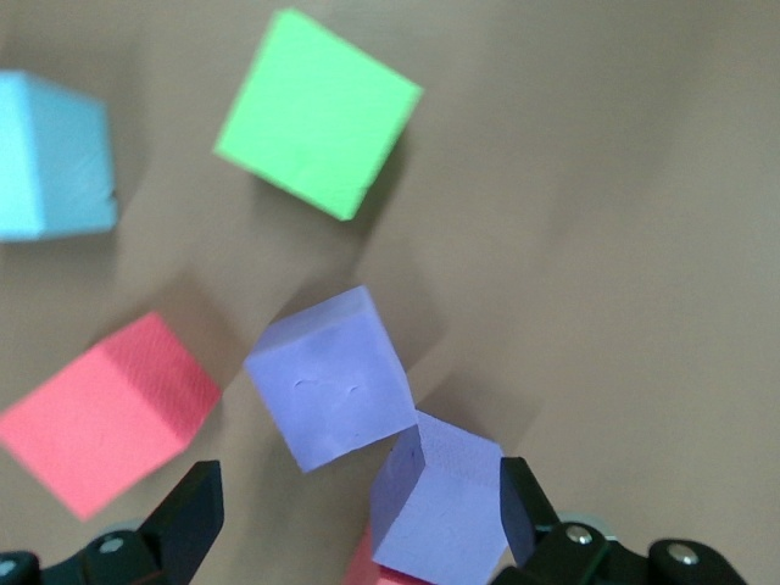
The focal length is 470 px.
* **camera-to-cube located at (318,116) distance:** 184 mm
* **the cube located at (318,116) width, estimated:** 61 mm
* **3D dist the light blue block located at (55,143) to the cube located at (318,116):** 115 mm
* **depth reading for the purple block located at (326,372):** 201 mm
